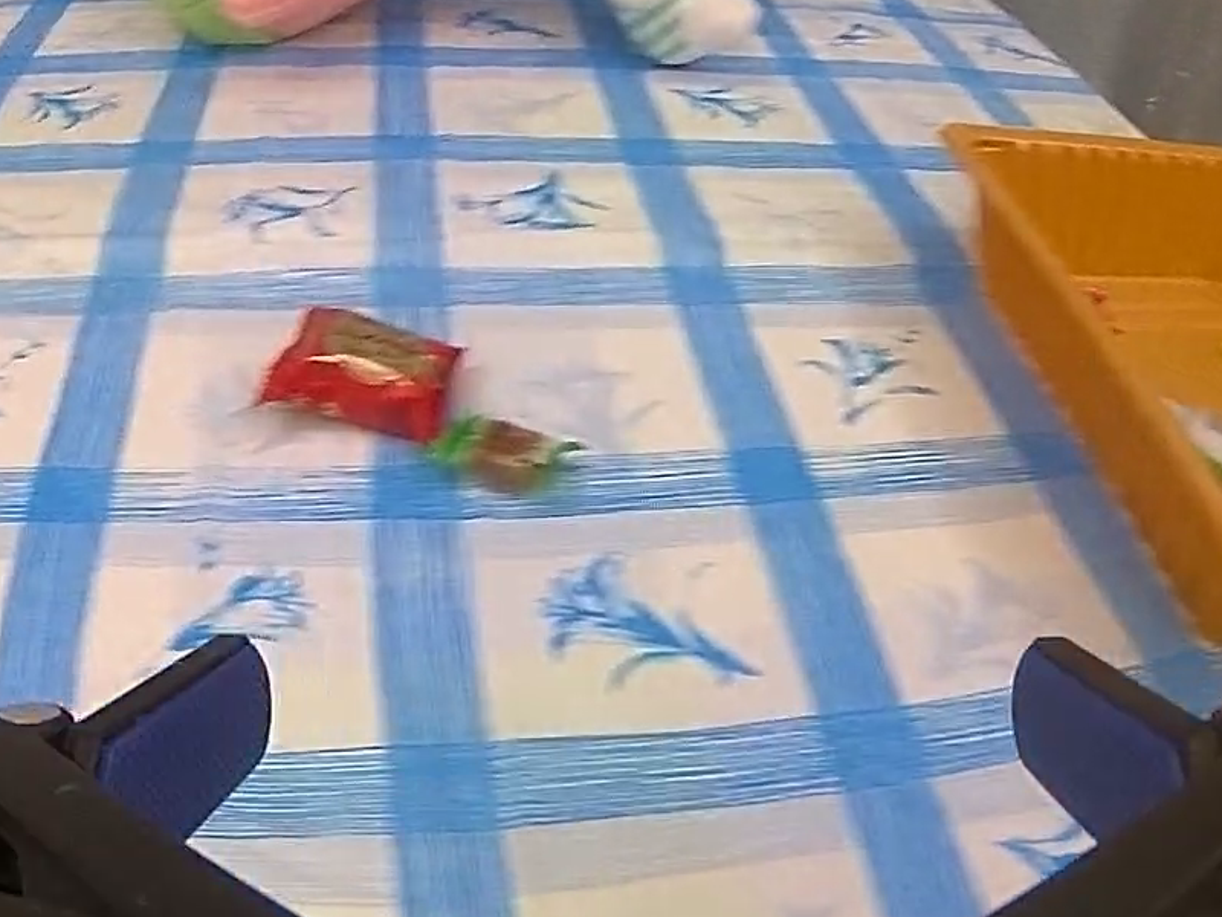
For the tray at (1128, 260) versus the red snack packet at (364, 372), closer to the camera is the red snack packet.
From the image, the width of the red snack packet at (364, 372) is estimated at 35 mm.
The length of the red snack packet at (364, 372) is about 58 mm.
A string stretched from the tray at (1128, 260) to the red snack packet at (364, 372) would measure 365 mm.
